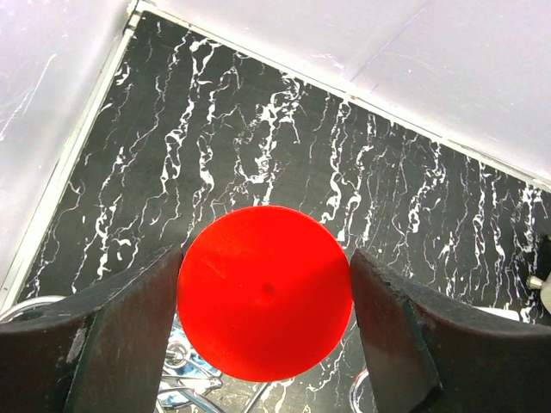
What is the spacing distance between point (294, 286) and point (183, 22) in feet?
1.80

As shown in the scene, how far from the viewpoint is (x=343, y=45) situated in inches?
21.50

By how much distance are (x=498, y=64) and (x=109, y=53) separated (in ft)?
1.94

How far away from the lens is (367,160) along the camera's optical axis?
24.29 inches

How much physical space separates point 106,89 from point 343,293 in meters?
0.49

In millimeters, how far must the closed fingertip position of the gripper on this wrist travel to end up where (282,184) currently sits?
412

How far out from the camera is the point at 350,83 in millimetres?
620

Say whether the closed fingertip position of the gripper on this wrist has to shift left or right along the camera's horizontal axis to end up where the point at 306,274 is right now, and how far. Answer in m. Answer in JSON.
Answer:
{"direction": "right", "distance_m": 0.018}

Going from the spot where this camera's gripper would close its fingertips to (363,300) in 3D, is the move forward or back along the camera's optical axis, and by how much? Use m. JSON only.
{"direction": "back", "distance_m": 0.023}

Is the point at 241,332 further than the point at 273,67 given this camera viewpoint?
No

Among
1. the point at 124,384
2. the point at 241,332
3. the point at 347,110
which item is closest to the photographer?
the point at 124,384

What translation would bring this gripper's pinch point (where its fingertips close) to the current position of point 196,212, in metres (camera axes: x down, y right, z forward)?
(-0.013, -0.106, 0.355)

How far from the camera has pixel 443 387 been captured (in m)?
0.07

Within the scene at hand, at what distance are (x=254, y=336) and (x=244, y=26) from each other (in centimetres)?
54.4

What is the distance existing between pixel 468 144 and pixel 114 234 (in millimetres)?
692

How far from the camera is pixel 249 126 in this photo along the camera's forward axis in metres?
0.56

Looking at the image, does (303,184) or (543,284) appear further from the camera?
(543,284)

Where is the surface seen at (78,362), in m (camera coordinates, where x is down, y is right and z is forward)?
(0.033, -0.041, 0.071)

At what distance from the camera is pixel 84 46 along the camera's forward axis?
44.2cm

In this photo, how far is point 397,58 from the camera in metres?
0.55

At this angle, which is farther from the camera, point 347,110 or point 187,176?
point 347,110

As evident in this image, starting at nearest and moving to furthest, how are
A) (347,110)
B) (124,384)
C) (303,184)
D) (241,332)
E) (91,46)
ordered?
1. (124,384)
2. (241,332)
3. (91,46)
4. (303,184)
5. (347,110)

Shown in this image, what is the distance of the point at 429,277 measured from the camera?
2.018 feet

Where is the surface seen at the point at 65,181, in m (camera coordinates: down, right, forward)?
(-0.037, -0.279, 0.458)

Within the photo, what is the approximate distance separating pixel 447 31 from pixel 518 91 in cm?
18.3

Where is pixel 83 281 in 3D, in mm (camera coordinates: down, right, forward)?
(97, -247, 443)

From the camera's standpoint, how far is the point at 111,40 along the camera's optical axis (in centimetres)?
50.6
